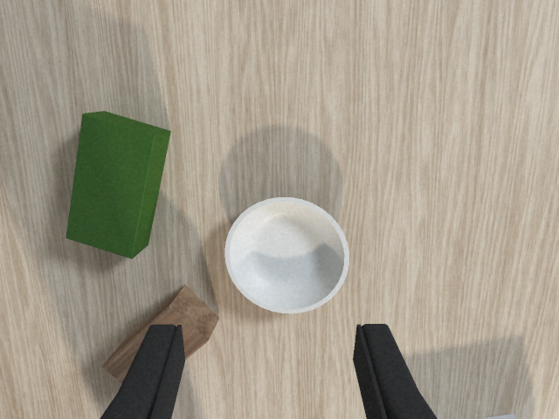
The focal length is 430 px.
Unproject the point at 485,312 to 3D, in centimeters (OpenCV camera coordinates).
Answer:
(13.3, 6.7, 27.9)

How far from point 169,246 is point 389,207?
0.485 feet

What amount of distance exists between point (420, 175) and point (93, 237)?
8.06 inches

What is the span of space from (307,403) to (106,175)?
212 millimetres

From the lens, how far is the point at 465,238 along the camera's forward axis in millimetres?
267

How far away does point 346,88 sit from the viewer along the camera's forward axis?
25.1 cm

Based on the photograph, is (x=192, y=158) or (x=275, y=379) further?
(x=275, y=379)

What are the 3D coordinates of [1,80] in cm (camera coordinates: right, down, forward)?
(-17.7, -8.2, 27.6)

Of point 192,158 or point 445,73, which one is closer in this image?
point 445,73

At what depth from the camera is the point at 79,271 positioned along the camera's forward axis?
12.14 inches

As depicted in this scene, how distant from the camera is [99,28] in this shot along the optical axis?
259 mm

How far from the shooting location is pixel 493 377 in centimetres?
29.1

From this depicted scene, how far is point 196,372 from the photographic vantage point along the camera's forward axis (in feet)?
1.05

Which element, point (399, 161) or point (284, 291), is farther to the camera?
point (284, 291)

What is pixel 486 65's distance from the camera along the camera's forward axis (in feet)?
0.78

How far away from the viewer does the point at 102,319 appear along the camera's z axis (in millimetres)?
317

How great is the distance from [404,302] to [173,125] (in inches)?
7.39

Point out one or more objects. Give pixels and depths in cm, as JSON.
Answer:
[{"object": "block", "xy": [175, 313], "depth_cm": 27.1}, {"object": "bowl", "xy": [286, 255], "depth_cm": 28.1}]
